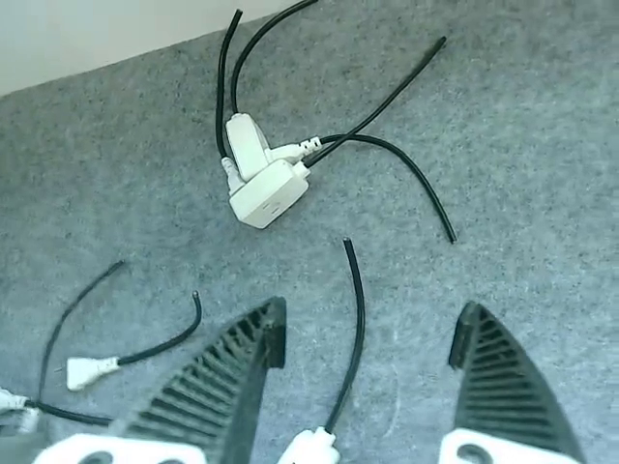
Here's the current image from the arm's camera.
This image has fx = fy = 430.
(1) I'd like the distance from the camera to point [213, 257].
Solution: About 324 mm.
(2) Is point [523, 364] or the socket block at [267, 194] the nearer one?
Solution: Point [523, 364].
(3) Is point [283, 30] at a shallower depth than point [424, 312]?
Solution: No.
